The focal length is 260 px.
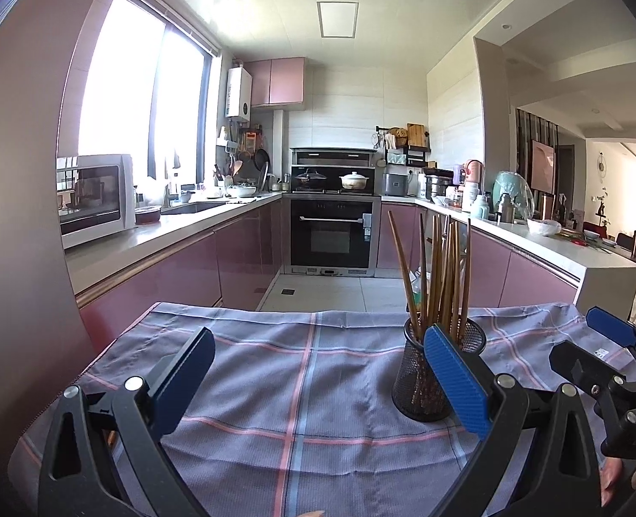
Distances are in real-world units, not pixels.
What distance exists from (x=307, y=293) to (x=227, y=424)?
199.6 centimetres

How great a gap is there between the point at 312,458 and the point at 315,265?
241.2cm

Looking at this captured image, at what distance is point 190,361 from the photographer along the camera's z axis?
8.7 centimetres

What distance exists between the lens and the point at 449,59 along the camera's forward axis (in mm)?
1695

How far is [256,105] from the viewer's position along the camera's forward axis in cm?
242.6

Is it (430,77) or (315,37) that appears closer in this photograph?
(315,37)

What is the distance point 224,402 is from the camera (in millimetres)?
247

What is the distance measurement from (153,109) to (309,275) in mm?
2036

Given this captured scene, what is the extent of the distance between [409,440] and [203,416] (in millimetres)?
215

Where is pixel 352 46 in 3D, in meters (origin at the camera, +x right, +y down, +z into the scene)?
(0.337, -2.088, 1.929)

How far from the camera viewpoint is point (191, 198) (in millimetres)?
1655

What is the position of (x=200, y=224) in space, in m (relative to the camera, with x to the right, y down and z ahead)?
(-0.446, -0.128, 0.914)

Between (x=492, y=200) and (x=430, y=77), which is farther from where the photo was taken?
(x=430, y=77)

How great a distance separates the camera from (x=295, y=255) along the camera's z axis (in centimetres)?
257.9

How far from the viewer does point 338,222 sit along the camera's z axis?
2446 millimetres

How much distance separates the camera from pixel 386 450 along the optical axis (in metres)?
0.196

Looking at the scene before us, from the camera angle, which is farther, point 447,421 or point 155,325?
point 155,325

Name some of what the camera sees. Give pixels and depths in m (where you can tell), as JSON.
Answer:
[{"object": "cup", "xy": [419, 386], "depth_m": 0.226}, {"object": "chopsticks", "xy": [440, 271], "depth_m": 0.278}, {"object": "microwave", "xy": [94, 197]}, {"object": "oven", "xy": [334, 233], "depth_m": 2.485}]
